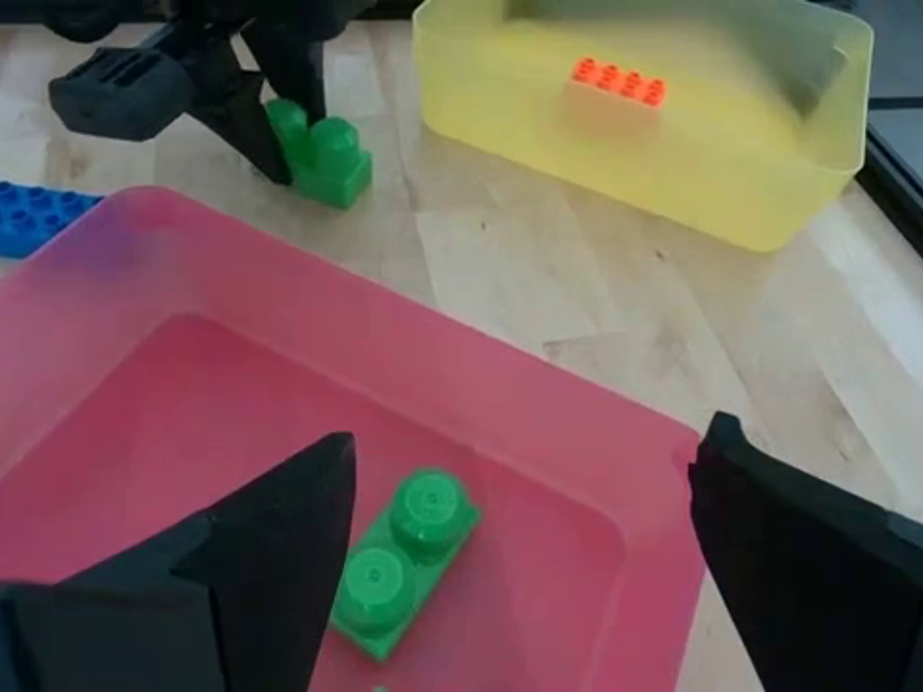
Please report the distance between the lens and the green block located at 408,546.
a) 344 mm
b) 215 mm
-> b
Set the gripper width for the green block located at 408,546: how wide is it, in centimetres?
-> 3.0 cm.
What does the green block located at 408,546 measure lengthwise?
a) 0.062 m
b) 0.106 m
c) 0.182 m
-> a
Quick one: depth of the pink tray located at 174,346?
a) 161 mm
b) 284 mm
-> b
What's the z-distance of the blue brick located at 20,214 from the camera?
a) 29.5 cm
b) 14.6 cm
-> a
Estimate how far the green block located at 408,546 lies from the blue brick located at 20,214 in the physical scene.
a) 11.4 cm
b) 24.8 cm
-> b
